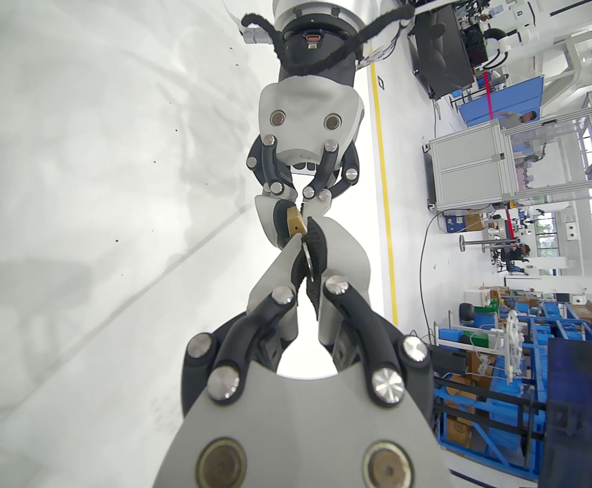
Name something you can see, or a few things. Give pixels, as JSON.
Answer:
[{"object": "key", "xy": [309, 264]}]

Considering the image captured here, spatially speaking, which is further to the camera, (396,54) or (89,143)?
(396,54)

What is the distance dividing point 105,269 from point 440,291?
11.378ft

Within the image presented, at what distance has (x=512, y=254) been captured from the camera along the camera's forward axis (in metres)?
5.525

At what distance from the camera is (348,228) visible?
0.435m

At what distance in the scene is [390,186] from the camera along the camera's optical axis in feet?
6.938

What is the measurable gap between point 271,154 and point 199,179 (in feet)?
0.434

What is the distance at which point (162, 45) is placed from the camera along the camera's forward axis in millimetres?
233

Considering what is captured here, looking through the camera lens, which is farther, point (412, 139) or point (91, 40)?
point (412, 139)

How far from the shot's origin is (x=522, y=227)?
533.2 cm

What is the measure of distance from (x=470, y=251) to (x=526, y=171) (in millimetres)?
2505

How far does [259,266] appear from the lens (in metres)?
0.286

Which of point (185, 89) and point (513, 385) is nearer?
point (185, 89)

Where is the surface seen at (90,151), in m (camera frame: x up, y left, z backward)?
(0.076, 0.191, -0.185)

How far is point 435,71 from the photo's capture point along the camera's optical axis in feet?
9.701

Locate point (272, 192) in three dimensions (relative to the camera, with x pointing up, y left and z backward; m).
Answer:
(0.032, 0.019, -0.163)

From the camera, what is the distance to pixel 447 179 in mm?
2702

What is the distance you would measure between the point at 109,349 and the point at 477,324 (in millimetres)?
4468
